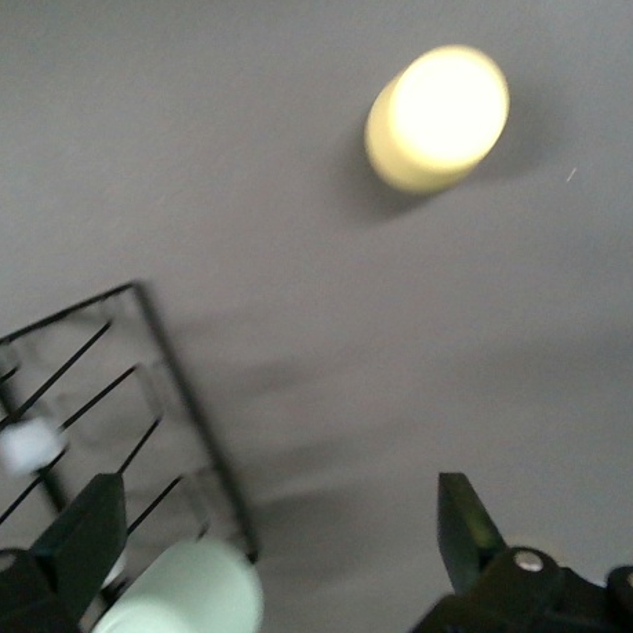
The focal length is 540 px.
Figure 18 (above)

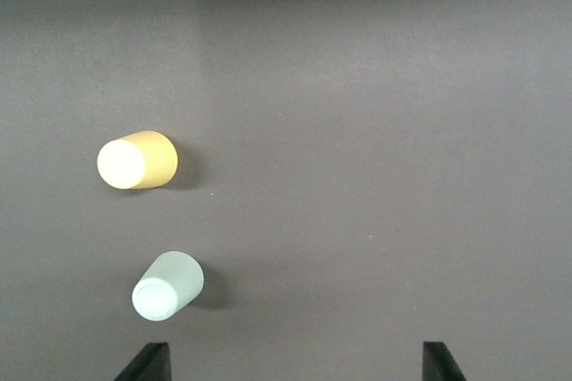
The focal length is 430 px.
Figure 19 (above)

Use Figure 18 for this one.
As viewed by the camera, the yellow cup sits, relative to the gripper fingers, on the right.
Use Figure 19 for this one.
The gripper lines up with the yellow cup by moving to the left.
